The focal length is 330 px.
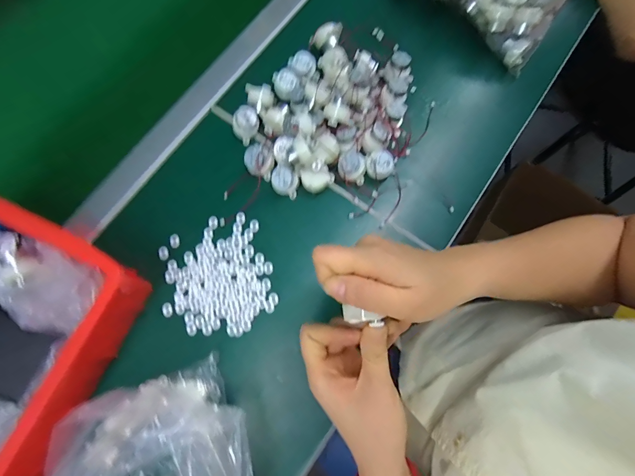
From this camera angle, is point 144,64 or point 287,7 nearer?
point 287,7

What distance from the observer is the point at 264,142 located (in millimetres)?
419

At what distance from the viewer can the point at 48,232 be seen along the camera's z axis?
0.31 meters

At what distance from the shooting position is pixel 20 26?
1.806 ft

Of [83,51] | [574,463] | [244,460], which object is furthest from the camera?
[83,51]

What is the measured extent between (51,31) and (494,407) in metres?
0.84

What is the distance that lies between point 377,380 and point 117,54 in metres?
0.74

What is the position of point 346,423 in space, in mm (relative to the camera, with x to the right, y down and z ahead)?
(22, 141, 250)

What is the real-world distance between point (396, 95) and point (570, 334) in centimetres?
30.8

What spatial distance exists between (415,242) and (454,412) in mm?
178

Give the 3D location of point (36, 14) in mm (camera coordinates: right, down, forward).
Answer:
(-476, -379, 558)

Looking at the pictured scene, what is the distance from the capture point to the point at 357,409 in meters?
0.25

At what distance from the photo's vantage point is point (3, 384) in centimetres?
31.3

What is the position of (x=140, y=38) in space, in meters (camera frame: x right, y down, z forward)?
(-0.348, -0.392, 0.646)

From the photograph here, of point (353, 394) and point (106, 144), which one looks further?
point (106, 144)

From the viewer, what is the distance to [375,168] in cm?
38.2

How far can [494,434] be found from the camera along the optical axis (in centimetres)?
23.6

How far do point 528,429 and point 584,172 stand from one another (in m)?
1.15

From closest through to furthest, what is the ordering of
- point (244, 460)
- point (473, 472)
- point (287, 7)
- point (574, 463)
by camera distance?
point (574, 463) < point (473, 472) < point (244, 460) < point (287, 7)

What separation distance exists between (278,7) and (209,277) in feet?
1.30

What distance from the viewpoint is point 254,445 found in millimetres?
365

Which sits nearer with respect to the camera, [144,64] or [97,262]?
[97,262]

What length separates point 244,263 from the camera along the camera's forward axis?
37.8cm
